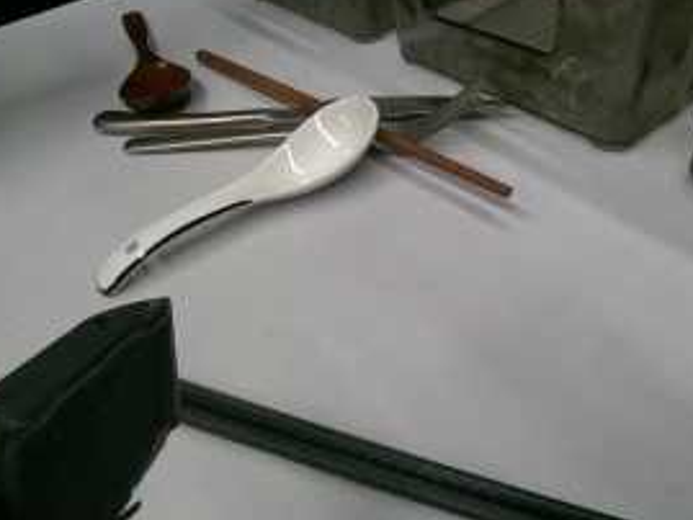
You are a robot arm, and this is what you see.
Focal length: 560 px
<question>From this vantage point, how far off is point <34, 284>, in cm?</question>
<answer>24.2 centimetres</answer>
<question>Checking: how far is point <222, 47> from my camera right now, in cm?</question>
<answer>38.2 centimetres</answer>
<question>The black chopstick at <459, 482> is how far from the camera, in cm?</question>
<answer>14.1 centimetres</answer>
<question>Estimate the real-world distance between the black chopstick at <459, 482> and point <73, 444>. Give it in cm.</question>
<answer>10.5 centimetres</answer>
